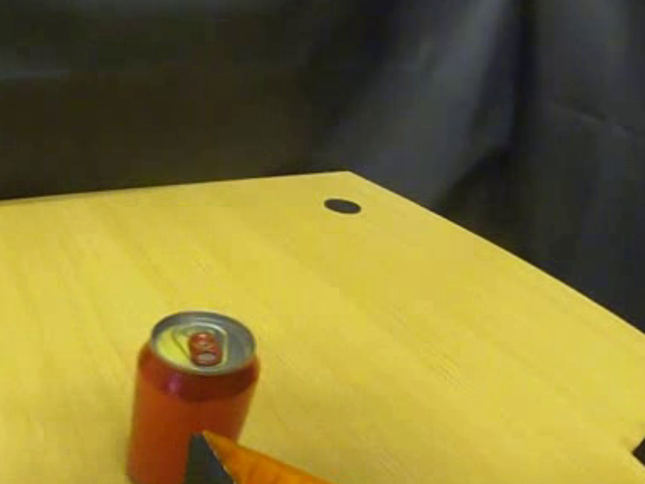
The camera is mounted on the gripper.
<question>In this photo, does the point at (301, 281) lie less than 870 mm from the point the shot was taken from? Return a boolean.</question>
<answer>True</answer>
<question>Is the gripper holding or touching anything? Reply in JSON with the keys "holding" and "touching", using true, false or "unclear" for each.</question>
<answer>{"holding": false, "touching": "unclear"}</answer>
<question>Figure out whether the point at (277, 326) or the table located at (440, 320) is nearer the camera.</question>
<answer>Looks like the point at (277, 326).</answer>
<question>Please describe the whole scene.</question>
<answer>A light wooden table with a round black spot near its far corner fills much of the view. Something orange with a dark tip pokes in at the bottom edge, next to a red drink can standing on the table. Dark sheeting hangs behind the table.</answer>
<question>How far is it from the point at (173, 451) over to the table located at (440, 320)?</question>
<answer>The distance is about 352 mm.</answer>
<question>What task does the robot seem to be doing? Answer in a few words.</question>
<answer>Probably reaching for a can</answer>
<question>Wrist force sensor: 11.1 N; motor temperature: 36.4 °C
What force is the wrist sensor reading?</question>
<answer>The wrist force sensor reads 11.1 N.</answer>
